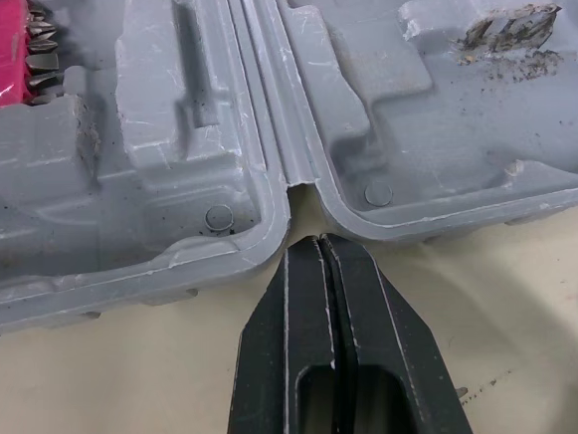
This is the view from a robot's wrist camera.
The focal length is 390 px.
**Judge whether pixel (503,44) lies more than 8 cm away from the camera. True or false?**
true

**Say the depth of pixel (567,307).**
Maybe 10.7 cm.

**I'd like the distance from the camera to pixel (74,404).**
9.3 cm from the camera.

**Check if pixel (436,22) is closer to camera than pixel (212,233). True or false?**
false

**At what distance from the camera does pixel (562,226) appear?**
Pixel (562,226) sits about 11.4 cm away.

